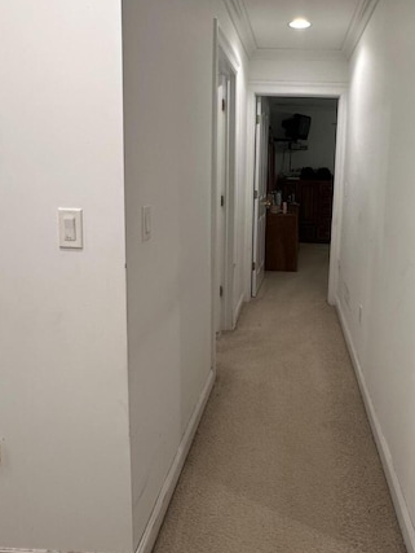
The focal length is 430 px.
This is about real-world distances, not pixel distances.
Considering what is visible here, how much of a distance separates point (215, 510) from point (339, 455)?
66 cm

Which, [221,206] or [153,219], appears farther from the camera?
[221,206]

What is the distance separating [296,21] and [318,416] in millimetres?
2786

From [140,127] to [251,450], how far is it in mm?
1631

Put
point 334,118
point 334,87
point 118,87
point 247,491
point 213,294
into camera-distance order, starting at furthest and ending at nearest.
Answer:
point 334,118 > point 334,87 > point 213,294 > point 247,491 > point 118,87

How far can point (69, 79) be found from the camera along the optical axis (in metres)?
1.23

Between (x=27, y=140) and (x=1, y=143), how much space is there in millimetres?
78

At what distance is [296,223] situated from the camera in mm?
5417

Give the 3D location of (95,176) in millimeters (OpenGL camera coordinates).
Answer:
(-307, 299, -1280)

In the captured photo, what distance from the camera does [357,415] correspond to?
2429 millimetres

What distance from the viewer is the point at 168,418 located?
1.90 meters

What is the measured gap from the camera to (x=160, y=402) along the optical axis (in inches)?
69.9

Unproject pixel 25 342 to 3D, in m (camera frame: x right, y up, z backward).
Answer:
(-0.53, -0.18, -1.46)

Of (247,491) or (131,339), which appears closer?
(131,339)

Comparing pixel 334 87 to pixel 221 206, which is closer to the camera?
pixel 221 206

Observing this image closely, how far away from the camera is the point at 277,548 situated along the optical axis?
5.44 feet

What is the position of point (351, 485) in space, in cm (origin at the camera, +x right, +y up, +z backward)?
(66, -91, -192)

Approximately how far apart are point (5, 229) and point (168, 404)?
946 millimetres

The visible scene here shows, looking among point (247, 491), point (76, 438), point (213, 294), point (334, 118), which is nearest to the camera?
point (76, 438)

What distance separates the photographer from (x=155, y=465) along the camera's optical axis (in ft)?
5.73

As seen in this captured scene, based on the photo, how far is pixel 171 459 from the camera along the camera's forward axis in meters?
1.95

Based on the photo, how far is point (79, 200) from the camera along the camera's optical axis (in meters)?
1.31

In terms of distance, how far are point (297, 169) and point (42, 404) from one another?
6.77 metres
